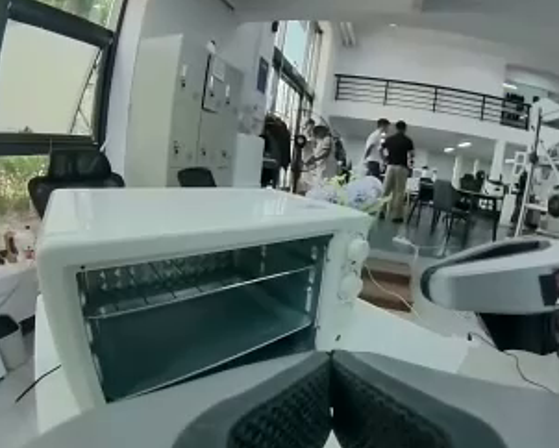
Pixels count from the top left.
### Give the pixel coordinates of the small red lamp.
I can't spot any small red lamp.

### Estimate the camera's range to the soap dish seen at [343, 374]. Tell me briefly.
I'd need a view that shows the soap dish, and this one doesn't.

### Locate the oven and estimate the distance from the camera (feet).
[204, 291], 1.7 feet

